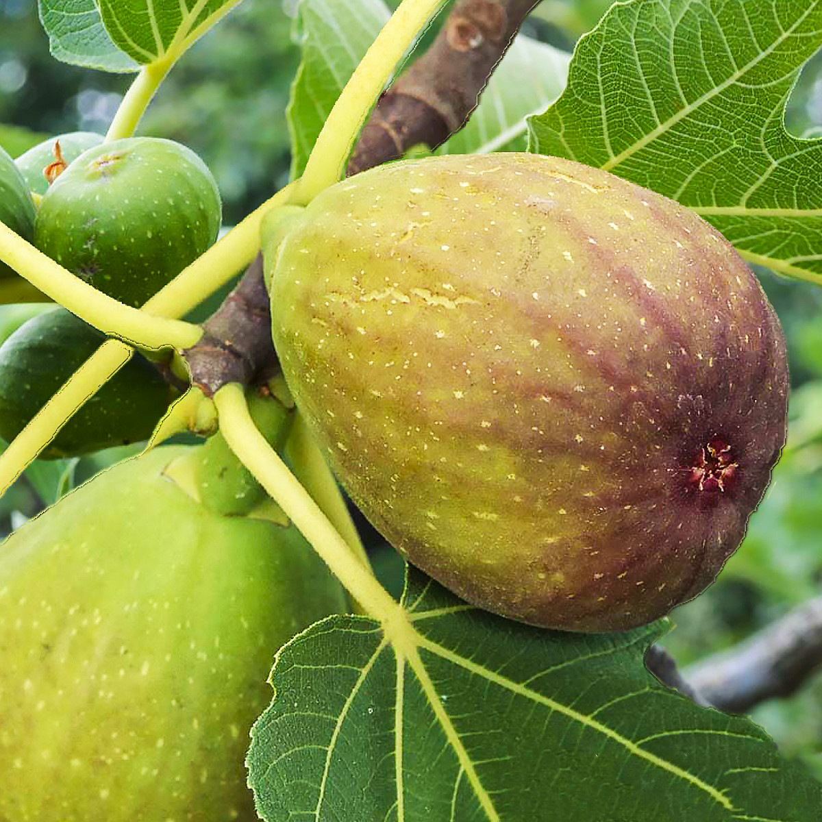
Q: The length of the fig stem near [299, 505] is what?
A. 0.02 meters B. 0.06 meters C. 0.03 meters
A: C
